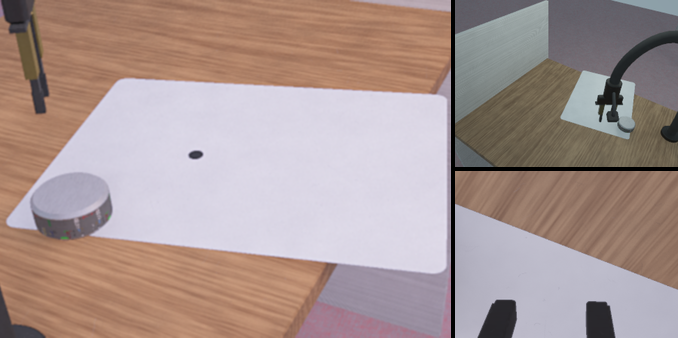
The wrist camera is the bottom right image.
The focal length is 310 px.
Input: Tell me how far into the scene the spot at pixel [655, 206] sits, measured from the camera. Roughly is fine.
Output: ~0.20 metres
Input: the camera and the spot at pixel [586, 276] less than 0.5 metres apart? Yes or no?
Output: Yes
